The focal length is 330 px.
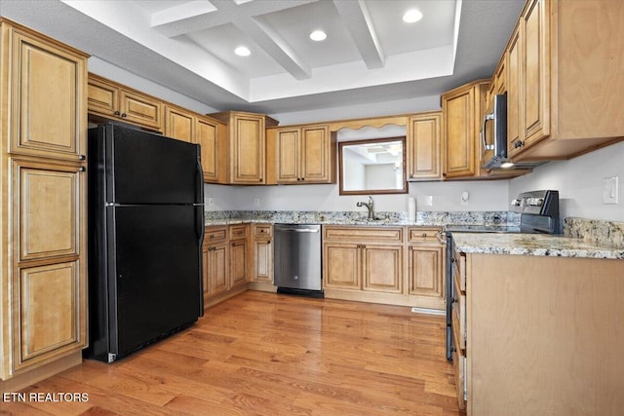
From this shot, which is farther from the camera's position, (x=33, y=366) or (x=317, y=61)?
(x=317, y=61)

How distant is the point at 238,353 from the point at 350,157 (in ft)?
9.05

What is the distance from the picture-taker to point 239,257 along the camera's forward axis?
4.04m

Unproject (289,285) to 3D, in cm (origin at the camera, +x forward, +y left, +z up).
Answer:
(402, 28, -94)

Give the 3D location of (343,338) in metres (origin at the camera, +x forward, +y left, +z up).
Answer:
(2.69, -0.26, -1.06)

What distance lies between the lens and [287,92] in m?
3.95

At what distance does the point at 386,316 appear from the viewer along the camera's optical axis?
128 inches

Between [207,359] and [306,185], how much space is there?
265 cm

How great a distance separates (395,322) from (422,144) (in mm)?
1928

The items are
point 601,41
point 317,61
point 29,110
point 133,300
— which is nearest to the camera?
point 601,41

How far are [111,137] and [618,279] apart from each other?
2.79m

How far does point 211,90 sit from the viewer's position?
3.72 m

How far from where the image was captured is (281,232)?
4.05 m

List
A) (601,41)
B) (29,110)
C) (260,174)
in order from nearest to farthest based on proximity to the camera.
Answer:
(601,41) → (29,110) → (260,174)

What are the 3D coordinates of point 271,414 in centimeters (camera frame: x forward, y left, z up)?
(172, 21, -107)

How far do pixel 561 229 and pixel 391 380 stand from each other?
4.52ft

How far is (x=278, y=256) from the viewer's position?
4070mm

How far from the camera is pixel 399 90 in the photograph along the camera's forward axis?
3.69 meters

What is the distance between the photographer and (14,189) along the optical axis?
6.19 ft

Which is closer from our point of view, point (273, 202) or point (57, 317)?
point (57, 317)

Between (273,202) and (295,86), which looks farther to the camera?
(273,202)

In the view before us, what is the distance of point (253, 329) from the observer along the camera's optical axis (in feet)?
9.53

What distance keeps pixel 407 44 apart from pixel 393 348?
276 cm
